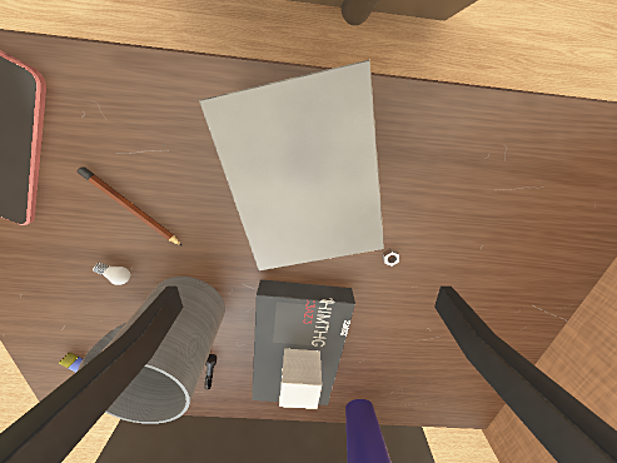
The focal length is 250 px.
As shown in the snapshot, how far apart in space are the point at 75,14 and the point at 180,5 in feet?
1.03

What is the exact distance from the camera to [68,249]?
28.3 centimetres

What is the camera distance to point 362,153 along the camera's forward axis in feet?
0.52

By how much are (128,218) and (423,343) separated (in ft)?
1.31

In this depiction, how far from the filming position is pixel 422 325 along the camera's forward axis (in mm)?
339

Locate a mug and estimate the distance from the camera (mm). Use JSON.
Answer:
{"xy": [172, 356], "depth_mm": 219}

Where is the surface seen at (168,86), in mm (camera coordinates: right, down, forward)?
(-118, -122, 214)

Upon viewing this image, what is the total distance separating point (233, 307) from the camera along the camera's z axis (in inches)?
12.68

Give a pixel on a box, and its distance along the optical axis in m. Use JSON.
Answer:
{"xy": [302, 164], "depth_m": 0.162}

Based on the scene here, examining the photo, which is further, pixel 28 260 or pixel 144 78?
pixel 28 260

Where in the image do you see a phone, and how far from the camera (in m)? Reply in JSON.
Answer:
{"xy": [14, 135], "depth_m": 0.222}

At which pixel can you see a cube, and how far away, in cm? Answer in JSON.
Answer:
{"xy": [300, 378], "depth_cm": 28.2}

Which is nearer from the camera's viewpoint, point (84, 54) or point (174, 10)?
point (84, 54)

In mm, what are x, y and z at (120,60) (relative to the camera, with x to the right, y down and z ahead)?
(-151, -138, 205)

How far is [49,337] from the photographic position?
0.34 metres

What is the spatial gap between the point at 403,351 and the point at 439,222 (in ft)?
0.66

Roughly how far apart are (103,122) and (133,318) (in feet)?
0.60

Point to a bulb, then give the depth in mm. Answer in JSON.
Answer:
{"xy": [113, 273], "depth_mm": 277}

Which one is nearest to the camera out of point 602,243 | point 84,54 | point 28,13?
point 84,54

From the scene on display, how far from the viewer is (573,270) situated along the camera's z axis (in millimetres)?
301

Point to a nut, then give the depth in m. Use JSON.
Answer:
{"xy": [393, 259], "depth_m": 0.288}

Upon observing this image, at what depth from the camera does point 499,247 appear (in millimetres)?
286

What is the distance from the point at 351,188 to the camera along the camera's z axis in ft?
0.56
